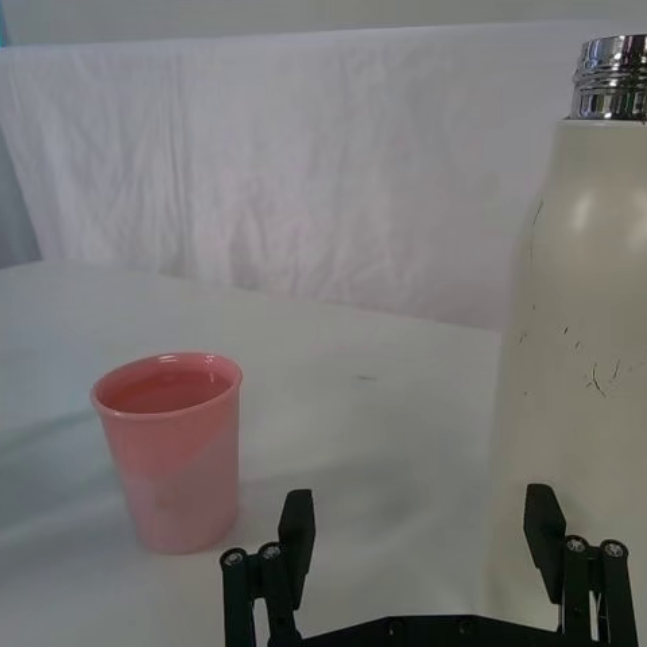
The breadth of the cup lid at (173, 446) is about 2.3 inches.
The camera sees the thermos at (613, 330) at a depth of 6.0 inches.
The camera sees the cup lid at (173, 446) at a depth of 9.3 inches.
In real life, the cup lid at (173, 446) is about 3.9 inches long.
